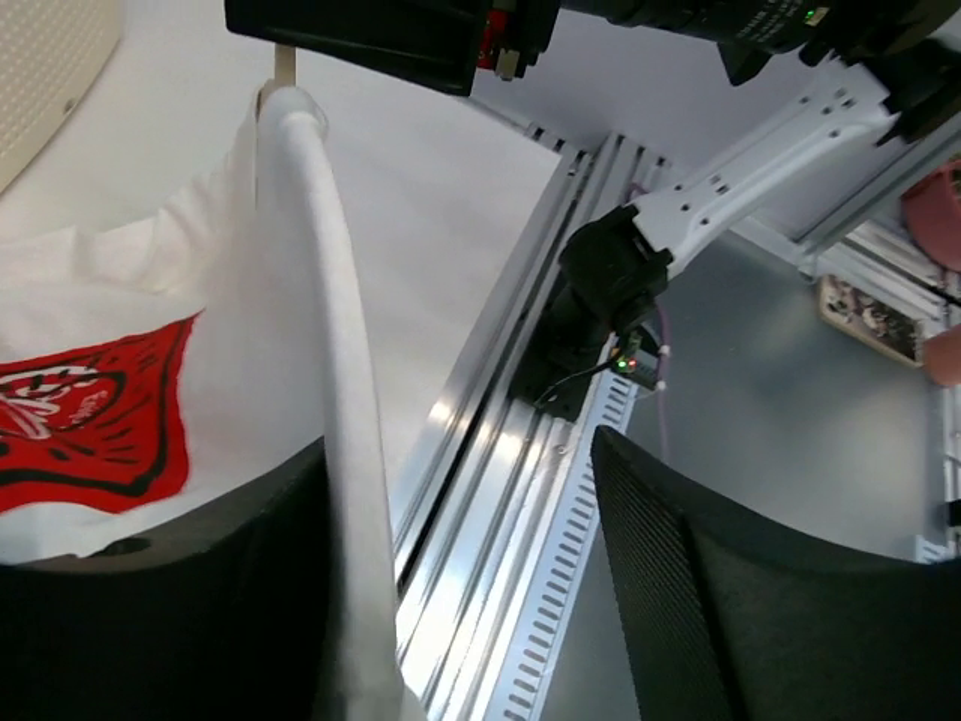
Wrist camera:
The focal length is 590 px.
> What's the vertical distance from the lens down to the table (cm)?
46.9cm
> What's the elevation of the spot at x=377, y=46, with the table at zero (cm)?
34.1cm
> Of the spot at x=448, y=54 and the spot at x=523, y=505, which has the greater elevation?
the spot at x=448, y=54
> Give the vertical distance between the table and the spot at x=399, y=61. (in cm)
33.9cm
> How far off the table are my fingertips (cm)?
33.1cm
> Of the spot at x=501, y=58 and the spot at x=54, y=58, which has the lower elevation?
the spot at x=54, y=58
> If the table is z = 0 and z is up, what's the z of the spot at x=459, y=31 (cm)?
35.1cm
